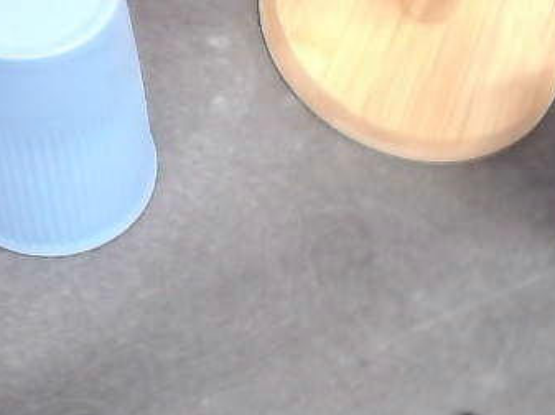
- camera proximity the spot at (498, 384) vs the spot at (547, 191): The spot at (498, 384).
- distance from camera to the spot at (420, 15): 36cm.
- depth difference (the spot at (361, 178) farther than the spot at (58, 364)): 6cm.
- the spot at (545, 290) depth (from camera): 33cm.
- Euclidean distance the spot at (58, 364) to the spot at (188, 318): 5cm.
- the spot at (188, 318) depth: 29cm.
